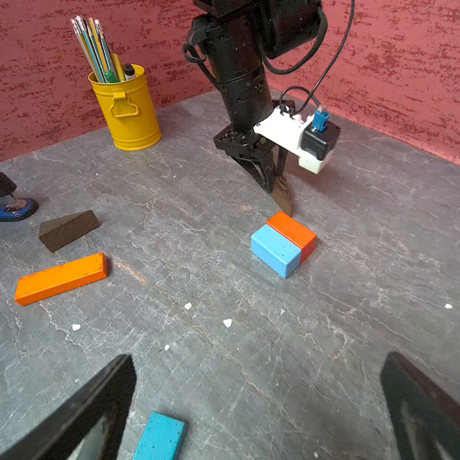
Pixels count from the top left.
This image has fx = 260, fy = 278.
Q1. From the tips of the fingers, how far forward along the approach axis is the blue bar at x=161, y=437? [centimeters] No need to be exact. Just the number.
A1. 5

Q2. Which way must you shift to be aligned with the blue bar at x=161, y=437: left or right?
A2. left

Q3. In the wrist camera's image, what's the vertical gap between the blue bar at x=161, y=437 and the gripper's pointing direction? [centimeters] No need to be exact.
A3. down: 14

